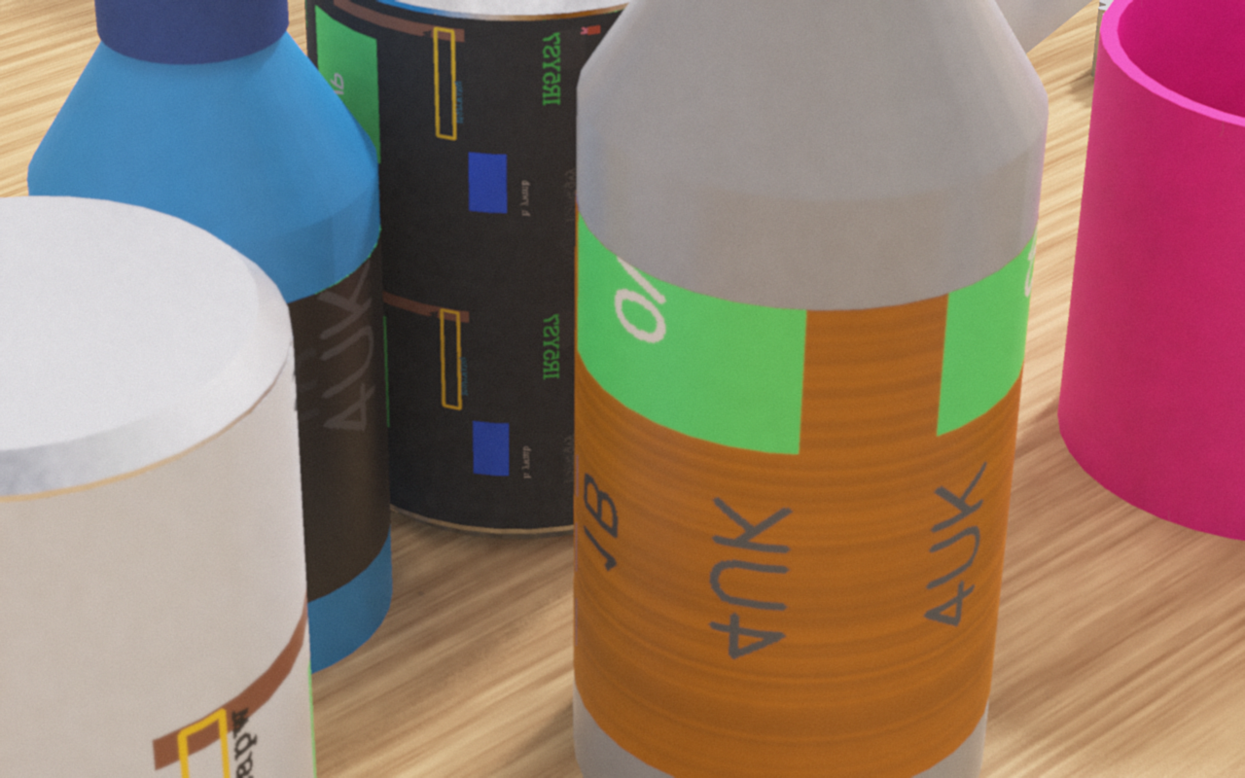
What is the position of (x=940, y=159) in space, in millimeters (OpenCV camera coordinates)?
(43, -31, 384)

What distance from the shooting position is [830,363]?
0.393m

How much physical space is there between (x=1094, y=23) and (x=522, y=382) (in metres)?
0.276

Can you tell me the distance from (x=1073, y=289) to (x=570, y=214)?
112 millimetres

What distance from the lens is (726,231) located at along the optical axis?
38.6cm

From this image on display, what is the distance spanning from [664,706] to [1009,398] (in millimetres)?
71

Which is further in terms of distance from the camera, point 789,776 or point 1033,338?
point 1033,338

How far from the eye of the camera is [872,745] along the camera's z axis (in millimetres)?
431

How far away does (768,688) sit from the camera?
42.3cm

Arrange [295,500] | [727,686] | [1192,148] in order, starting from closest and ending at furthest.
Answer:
1. [295,500]
2. [727,686]
3. [1192,148]

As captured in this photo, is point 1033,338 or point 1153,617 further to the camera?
point 1033,338

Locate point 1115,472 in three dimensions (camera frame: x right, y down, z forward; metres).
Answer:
(0.092, 0.016, 0.532)

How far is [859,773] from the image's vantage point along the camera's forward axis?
1.422ft

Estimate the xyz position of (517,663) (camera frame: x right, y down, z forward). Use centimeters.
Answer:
(-1.8, 4.7, 48.7)

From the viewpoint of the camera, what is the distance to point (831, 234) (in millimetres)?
383

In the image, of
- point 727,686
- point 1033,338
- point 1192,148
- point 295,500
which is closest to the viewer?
point 295,500

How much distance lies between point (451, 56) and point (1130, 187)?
127 millimetres

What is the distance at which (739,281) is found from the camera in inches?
15.30

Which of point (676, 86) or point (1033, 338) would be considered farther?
point (1033, 338)

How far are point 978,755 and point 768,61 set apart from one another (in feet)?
0.438

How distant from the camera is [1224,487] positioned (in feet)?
1.699

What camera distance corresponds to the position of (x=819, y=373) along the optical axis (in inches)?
15.52

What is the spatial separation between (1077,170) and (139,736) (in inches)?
13.51
